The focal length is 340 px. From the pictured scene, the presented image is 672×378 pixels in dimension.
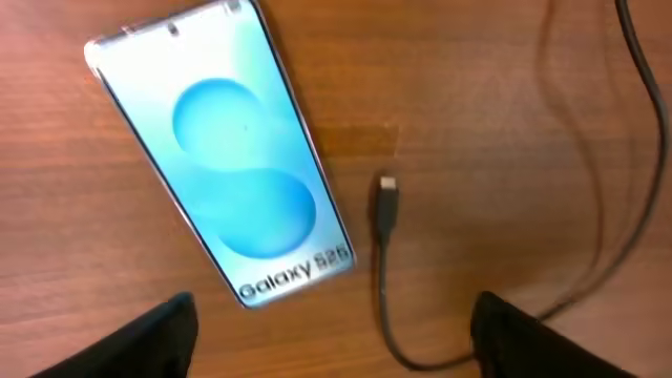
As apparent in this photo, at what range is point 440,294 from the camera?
23.2 cm

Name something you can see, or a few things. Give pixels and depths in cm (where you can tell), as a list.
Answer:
- Galaxy phone (222, 158): 15.6 cm
- black cable (386, 215)

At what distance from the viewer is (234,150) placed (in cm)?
15.6

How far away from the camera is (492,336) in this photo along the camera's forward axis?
0.270ft

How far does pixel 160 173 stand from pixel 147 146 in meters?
0.014

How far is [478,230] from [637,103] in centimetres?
12.9

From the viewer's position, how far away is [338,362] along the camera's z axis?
9.13 inches

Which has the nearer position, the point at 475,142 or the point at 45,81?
the point at 45,81

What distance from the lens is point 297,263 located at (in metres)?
0.185

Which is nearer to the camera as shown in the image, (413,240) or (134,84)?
(134,84)

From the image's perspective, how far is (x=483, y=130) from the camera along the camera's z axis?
0.194 m

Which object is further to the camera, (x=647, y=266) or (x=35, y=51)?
(x=647, y=266)

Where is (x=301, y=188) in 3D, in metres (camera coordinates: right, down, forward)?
(-0.017, -0.001, 0.170)

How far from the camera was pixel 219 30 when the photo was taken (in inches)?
5.44

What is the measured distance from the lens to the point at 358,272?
0.209 meters

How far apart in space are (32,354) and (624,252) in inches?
15.48

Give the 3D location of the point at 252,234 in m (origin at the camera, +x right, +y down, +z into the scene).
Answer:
(-0.042, 0.023, 0.172)

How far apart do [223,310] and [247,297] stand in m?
0.023
